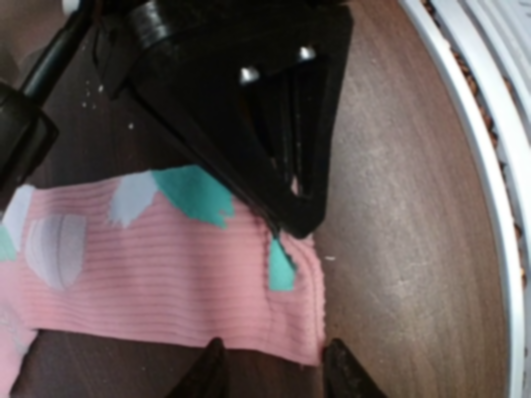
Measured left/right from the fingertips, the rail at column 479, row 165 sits 10.2 cm to the right.
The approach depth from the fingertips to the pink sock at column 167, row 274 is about 2.4 cm.
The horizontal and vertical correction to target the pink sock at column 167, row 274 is 4.5 cm to the left and 1.6 cm up.
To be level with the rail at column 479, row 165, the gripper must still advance 4.9 cm.
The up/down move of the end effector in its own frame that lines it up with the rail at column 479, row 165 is 5.9 cm up.
